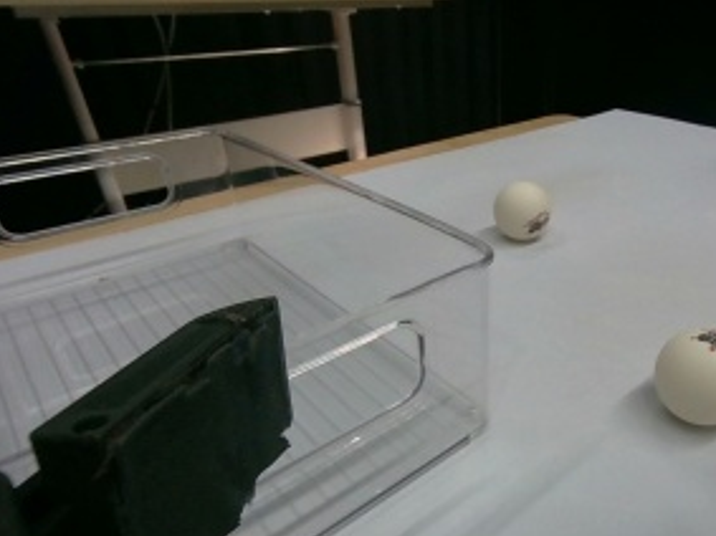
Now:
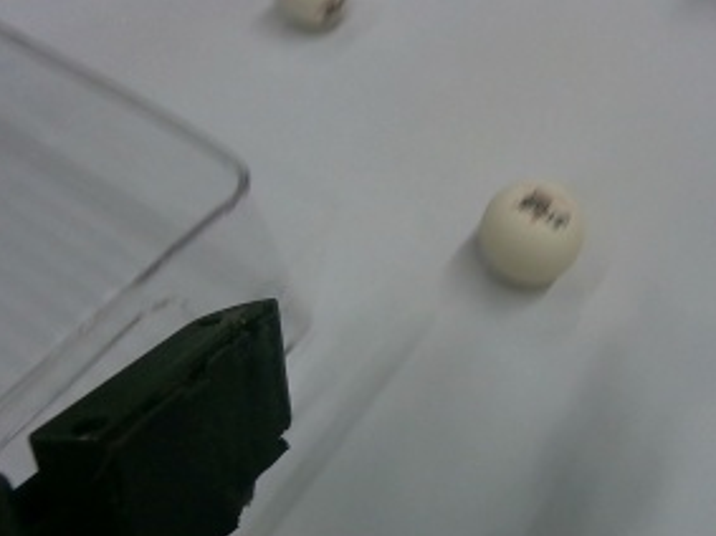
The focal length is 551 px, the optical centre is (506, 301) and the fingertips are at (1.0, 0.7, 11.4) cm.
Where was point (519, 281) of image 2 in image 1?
[692, 423]
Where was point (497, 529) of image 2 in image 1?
out of view
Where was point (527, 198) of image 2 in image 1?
[703, 335]
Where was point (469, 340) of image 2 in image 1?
[638, 465]
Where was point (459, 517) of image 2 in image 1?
out of view
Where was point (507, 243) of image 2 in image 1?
[683, 374]
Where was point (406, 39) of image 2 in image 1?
[592, 251]
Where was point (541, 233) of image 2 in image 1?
out of view
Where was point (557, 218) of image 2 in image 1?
out of view
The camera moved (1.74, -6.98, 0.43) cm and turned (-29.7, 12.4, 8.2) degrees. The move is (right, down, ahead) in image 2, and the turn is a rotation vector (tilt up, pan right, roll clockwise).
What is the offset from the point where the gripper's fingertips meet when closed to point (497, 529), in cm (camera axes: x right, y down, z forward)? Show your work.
Same point in image 1: out of view, so can't triangulate
Depth by eye ~ 18.1 cm
Right of the camera = (x - centre x) * depth / focal length = (497 - 506) * 18.1 / 551 = -0.3 cm
Down from the camera = (y - centre y) * depth / focal length = (529 - 301) * 18.1 / 551 = 7.5 cm
Offset = (right, down, depth) - fingertips = (-0.3, 7.5, 18.1) - (1.0, 0.7, 11.4) = (-1.3, 6.8, 6.7) cm
Between the fingers? no
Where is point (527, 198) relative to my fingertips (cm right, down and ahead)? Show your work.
Same point in image 1: (703, 335)
Lens distortion: small
Without the rotation = (703, 335) rotated by (29.7, -12.4, -8.2) degrees = (571, 13)
Parallax in y = 13 - 198 = -185 px
Pixels from centre = 13 - 301 = -288 px
Depth = (focal length * move down - pixels from centre * move ahead) / parallax = (551 * (-6.98) - (-288) * 0.43) / (-185) = (-3845.98 - (-123.84)) / (-185) = -3722.14 / (-185) = 20.1 cm
Right of the camera = (x - centre x) * depth / focal length = (527 - 506) * 20.1 / 551 = 0.8 cm
Down from the camera = (y - centre y) * depth / focal length = (198 - 301) * 20.1 / 551 = -3.8 cm
Offset = (right, down, depth) - fingertips = (0.8, -3.8, 20.1) - (1.0, 0.7, 11.4) = (-0.2, -4.5, 8.7) cm
Between the fingers? no
